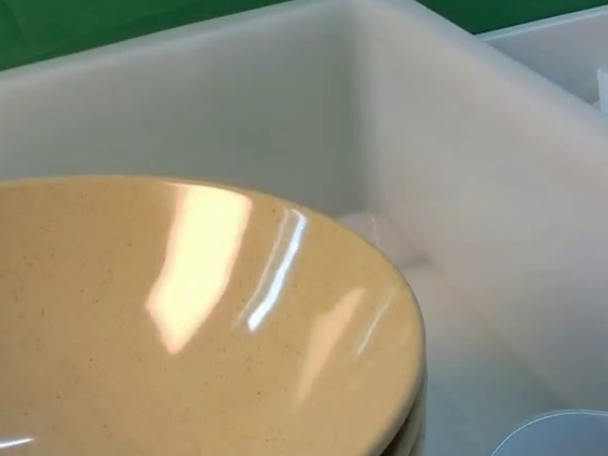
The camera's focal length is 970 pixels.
Between the surface at [554, 27] and the surface at [266, 398], which is nearer the lens?
the surface at [266, 398]
As seen in the photo, which lies farther from the camera: the surface at [167, 145] or the surface at [545, 90]?
the surface at [167, 145]
The surface at [70, 367] — depth?
363 millimeters
